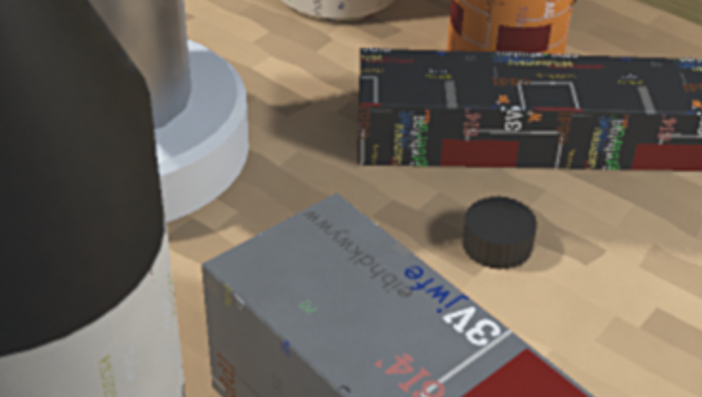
Prompt: Tell me whether the surface at (145, 65) is closer to the camera than the surface at (144, 321).
Response: no

Prompt: The box at (557, 111) is how far from the camera? Answer in millimetres. Roughly is fine. Spell it out.
Response: five hundred millimetres

Prompt: Less than 1000 millimetres from the camera: is that where the cap at (498, 231) is?
Response: yes

Prompt: Compared to the surface at (372, 313), how much farther from the lens is the surface at (533, 144)? Answer in millimetres. Roughly is fine. Spell it out.
Response: one hundred fifty-five millimetres

Prompt: Out of the surface at (92, 60) and the surface at (525, 6), which is closer in?
Response: the surface at (92, 60)

